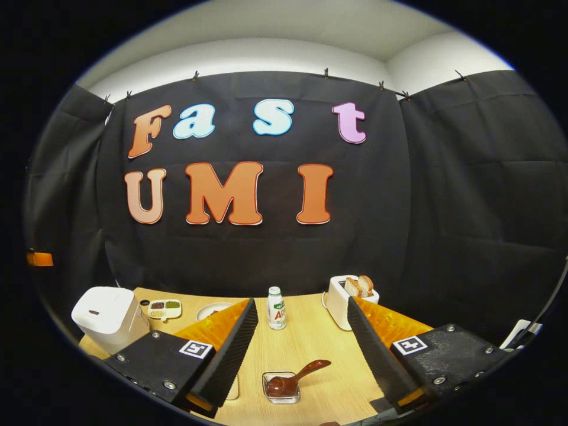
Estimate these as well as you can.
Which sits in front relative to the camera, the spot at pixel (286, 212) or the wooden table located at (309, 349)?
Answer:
Should be the wooden table located at (309, 349).
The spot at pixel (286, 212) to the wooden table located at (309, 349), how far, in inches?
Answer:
I get 25.3 in.
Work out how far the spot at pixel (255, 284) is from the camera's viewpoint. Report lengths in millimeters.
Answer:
It's about 887 mm away.
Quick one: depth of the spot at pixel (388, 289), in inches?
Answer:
I'd estimate 35.8 in.
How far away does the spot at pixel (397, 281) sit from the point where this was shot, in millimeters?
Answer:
Close to 907 mm.
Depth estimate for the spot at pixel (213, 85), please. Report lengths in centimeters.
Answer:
77.5 cm, roughly.
